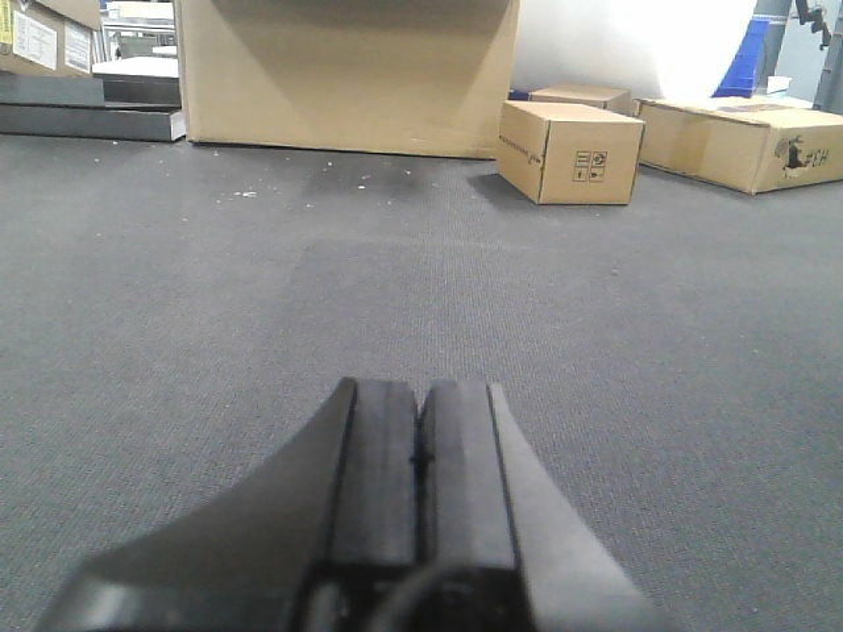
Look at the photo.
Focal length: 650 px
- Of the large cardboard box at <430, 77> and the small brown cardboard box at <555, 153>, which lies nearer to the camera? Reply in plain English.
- Of the large cardboard box at <430, 77> and the small brown cardboard box at <555, 153>, nearest the camera position is the small brown cardboard box.
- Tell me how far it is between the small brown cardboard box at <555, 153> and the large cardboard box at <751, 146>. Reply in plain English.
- In the real scene, the small brown cardboard box at <555, 153> and the large cardboard box at <751, 146> are separated by 29.3 cm, point to point.
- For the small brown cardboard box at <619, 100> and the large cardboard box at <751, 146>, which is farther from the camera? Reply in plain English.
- Between the small brown cardboard box at <619, 100> and the large cardboard box at <751, 146>, the object deeper in the scene is the small brown cardboard box.
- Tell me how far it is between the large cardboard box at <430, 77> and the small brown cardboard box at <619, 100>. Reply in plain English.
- The large cardboard box at <430, 77> and the small brown cardboard box at <619, 100> sit about 28.3 cm from each other.
